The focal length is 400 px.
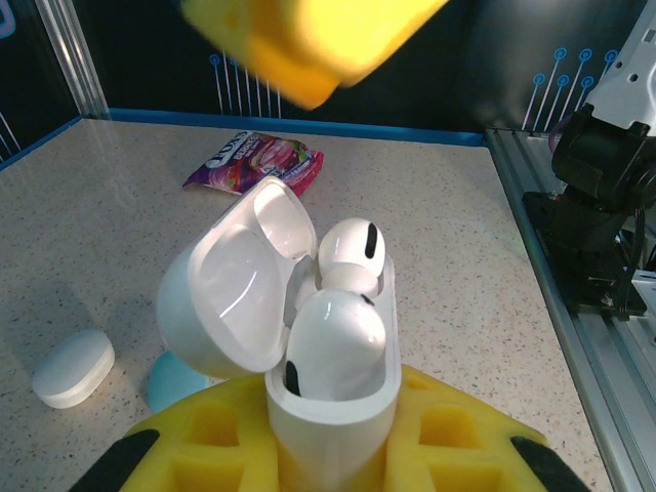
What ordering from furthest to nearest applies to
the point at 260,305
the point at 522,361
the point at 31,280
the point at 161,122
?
the point at 161,122 → the point at 31,280 → the point at 522,361 → the point at 260,305

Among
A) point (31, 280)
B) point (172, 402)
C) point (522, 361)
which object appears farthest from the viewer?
point (31, 280)

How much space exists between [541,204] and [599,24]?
0.306 metres

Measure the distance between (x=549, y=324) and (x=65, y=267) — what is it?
1.577ft

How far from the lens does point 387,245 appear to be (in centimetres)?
44.3

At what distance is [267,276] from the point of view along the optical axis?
6.9cm

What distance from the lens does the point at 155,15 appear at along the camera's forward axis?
0.652 m

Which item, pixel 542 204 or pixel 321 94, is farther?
pixel 542 204

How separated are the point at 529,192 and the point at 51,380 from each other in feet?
1.777

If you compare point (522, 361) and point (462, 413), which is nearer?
point (462, 413)

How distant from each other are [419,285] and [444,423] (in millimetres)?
337

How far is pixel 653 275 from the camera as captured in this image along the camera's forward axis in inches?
16.20

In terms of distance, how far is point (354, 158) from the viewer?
0.600m

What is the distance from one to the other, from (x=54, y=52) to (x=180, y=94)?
21.1 centimetres

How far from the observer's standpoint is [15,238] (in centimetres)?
44.8

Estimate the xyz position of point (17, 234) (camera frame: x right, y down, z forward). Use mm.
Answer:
(-356, -13, 453)

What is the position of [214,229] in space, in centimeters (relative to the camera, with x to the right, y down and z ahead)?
(-1.8, -0.3, 6.4)

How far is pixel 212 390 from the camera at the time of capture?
0.072m

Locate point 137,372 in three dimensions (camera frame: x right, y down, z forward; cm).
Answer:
(-15.3, 10.2, 31.8)

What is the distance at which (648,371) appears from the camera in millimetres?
323

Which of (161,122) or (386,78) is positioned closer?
(386,78)

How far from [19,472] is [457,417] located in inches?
12.63

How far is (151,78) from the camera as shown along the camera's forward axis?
722 mm
